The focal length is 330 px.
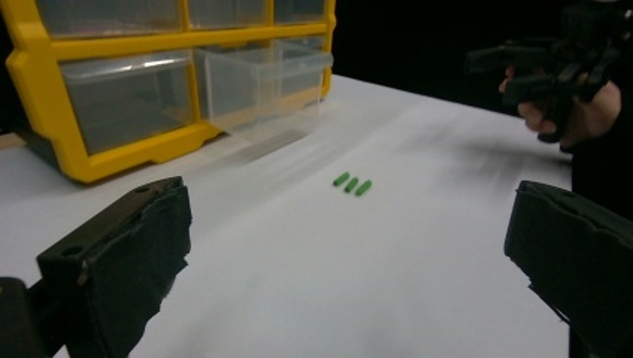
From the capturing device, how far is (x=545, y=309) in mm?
215

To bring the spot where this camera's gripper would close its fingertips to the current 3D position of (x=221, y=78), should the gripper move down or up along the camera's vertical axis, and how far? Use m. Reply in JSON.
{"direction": "up", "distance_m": 0.108}

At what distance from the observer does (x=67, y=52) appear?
9.59 inches

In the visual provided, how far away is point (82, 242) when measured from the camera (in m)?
0.059

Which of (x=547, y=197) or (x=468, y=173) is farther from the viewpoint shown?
(x=468, y=173)

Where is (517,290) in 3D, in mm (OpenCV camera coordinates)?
(142, 78, 227)

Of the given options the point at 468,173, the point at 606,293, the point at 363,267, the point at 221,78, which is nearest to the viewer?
the point at 606,293

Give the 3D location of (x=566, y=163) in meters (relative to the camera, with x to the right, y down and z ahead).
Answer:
(0.318, -0.020, 0.409)

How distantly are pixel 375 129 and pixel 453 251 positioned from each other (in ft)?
0.799

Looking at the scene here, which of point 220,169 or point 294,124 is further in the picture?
point 294,124

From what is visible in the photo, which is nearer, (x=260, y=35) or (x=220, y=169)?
(x=220, y=169)

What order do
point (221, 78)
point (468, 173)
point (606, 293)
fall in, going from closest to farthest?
1. point (606, 293)
2. point (221, 78)
3. point (468, 173)

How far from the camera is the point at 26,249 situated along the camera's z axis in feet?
0.735

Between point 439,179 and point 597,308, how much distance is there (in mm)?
295

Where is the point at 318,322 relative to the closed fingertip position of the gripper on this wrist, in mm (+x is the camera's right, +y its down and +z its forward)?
(-8, 79, 81)

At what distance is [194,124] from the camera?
36.6 cm

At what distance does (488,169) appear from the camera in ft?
1.242

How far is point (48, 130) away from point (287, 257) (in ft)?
0.682

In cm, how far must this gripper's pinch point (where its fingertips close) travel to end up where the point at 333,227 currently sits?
16.0

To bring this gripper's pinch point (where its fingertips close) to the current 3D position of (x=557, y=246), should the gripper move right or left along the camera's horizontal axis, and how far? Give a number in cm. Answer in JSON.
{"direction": "right", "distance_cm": 4.6}

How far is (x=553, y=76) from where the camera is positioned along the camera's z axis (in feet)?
1.033

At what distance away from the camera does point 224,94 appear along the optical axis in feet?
1.082

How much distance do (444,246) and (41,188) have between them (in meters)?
0.350

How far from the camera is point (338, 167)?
0.358 metres

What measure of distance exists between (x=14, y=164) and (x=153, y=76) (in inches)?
6.29

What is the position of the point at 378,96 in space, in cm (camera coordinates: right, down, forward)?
(11.4, -15.4, 60.0)

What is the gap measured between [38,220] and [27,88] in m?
0.099
